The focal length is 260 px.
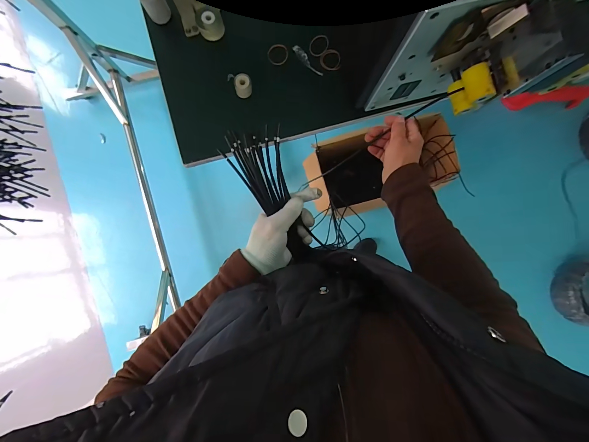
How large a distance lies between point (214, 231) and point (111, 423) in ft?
3.892

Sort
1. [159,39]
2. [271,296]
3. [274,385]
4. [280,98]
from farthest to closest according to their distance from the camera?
[280,98]
[159,39]
[271,296]
[274,385]

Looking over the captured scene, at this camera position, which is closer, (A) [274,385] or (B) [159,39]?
(A) [274,385]

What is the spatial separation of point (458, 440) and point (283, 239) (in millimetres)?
251

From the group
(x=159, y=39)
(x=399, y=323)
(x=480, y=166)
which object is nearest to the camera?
(x=399, y=323)

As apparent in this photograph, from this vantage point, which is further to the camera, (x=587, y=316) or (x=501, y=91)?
(x=587, y=316)

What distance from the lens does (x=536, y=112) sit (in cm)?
125.4

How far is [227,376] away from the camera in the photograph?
0.114 meters

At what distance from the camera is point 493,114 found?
4.362 ft

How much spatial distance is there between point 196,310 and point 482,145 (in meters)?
1.664

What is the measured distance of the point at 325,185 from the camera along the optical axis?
0.981 m

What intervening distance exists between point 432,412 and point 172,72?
66.9cm

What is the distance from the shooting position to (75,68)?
146.0 cm

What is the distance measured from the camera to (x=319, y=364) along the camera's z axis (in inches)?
5.85

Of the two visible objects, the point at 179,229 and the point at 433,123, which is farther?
the point at 179,229

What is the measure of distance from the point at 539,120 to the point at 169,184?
176.6 cm

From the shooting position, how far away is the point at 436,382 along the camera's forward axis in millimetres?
157

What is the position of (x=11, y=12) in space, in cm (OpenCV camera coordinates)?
(-122.4, -90.3, 114.6)

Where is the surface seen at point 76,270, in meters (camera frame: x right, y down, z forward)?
(-1.450, 0.328, 1.762)

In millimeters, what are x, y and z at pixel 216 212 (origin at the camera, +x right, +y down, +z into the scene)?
(-372, -40, 1265)

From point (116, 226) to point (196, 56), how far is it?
3.686 feet

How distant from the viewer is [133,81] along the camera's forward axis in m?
1.200

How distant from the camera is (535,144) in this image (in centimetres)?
130.4
